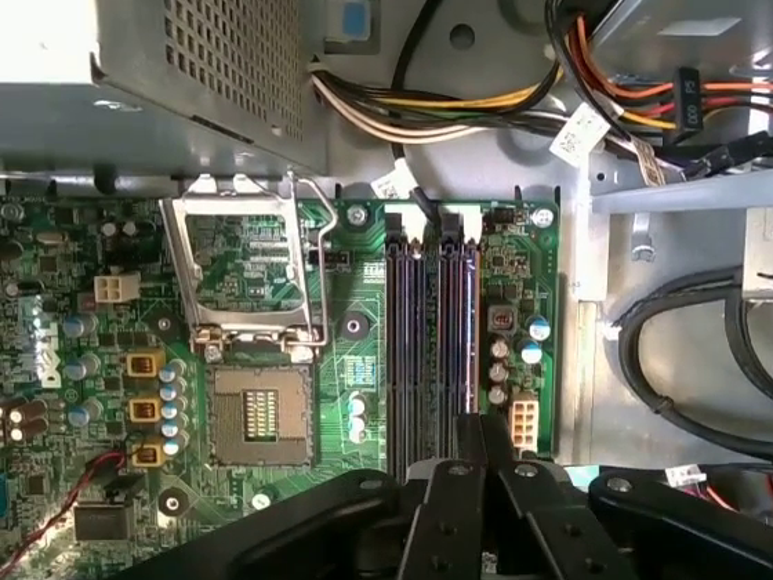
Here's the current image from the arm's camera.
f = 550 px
With the camera unmoved, the horizontal direction the square processor socket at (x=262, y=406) must move in to be centred is right.
To reach the motherboard at (x=434, y=330), the square processor socket would have to move horizontally in the image, toward the right.
